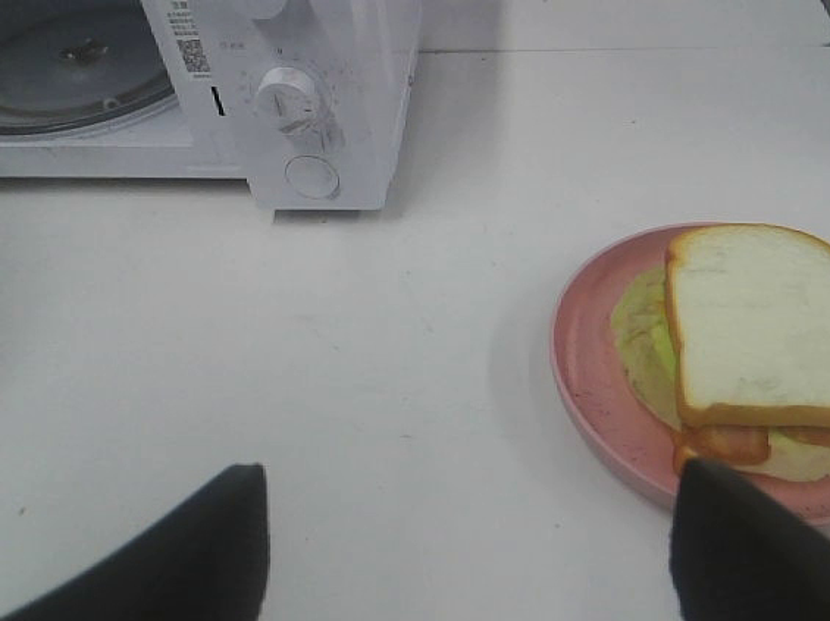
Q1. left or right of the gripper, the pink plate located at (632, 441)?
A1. right

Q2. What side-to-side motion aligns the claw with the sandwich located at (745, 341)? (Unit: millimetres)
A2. right 150 millimetres

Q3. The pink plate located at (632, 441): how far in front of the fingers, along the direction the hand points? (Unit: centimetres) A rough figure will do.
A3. 25 centimetres

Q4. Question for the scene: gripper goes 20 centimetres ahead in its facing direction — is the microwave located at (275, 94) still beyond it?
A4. yes

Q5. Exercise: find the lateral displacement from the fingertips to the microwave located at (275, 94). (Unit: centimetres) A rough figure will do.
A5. left 11 centimetres

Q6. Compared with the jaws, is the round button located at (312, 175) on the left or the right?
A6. left

